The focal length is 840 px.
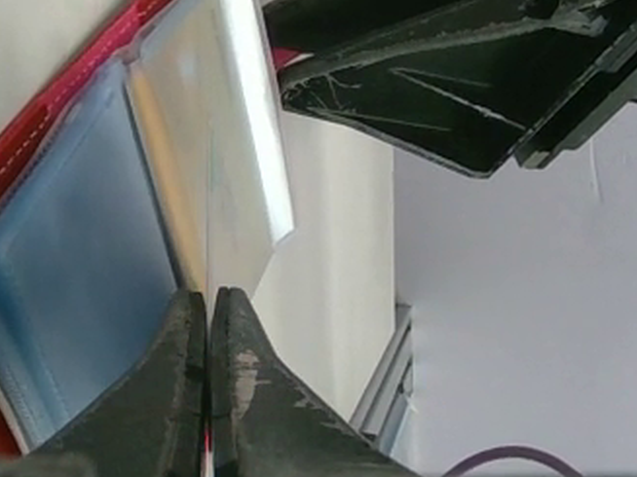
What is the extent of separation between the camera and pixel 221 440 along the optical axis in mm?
84

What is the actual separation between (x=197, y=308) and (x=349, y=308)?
0.322 m

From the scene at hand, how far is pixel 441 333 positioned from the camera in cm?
68.1

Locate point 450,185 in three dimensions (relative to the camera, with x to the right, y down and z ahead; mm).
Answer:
(97, -40, 651)

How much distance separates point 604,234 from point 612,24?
0.412 meters

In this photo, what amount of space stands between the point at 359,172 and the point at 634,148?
25.1 cm

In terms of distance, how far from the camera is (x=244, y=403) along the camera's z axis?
9.3 cm

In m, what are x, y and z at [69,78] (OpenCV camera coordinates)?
(-0.048, -0.031, 0.156)

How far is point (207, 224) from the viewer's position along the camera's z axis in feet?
0.711

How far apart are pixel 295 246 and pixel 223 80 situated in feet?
0.411

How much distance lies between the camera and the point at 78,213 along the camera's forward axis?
14.7 cm

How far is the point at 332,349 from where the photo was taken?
16.06 inches

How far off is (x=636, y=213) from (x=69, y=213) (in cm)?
55.2

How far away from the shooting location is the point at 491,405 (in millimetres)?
685

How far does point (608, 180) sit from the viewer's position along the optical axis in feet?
2.051

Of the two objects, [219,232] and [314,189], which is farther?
[314,189]

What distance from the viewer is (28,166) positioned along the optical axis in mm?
140

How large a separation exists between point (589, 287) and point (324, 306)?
0.325 metres

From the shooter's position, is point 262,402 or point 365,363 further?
point 365,363

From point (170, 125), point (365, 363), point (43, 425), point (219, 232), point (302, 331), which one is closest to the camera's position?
point (43, 425)

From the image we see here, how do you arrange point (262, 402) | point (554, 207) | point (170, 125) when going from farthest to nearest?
1. point (554, 207)
2. point (170, 125)
3. point (262, 402)

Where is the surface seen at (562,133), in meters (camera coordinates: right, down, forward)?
(0.076, -0.034, 0.277)

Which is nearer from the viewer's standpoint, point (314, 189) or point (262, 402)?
point (262, 402)
